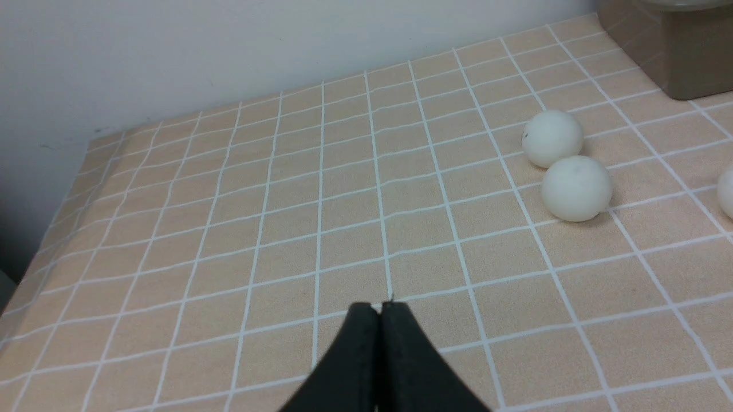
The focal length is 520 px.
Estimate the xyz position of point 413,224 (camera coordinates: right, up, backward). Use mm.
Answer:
(31, -8, -357)

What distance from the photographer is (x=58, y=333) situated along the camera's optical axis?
0.36 meters

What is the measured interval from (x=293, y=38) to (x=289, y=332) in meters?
0.34

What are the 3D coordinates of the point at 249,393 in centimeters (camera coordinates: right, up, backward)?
(-6.6, -10.0, -28.6)

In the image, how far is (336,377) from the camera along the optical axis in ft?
0.27

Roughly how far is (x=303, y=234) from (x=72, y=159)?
406 mm

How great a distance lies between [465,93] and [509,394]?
0.975ft

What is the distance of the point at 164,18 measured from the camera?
52.5 centimetres

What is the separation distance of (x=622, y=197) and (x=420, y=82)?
242 mm

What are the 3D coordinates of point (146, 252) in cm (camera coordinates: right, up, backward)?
(-17.6, -3.1, -41.0)

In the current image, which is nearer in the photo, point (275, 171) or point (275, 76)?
point (275, 171)

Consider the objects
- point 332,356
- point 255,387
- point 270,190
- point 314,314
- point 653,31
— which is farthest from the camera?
point 270,190

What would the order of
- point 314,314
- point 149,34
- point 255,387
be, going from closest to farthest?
point 255,387 < point 314,314 < point 149,34

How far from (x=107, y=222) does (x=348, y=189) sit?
222 millimetres

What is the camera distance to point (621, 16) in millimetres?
423

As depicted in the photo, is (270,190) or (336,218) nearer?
(336,218)

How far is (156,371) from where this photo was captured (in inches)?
12.40

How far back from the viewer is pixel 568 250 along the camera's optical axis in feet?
1.00

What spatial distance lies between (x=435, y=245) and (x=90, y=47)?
0.43 metres

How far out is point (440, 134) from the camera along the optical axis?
432 millimetres

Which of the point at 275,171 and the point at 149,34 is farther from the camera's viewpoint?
the point at 149,34

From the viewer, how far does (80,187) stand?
518mm

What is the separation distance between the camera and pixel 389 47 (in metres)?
0.55
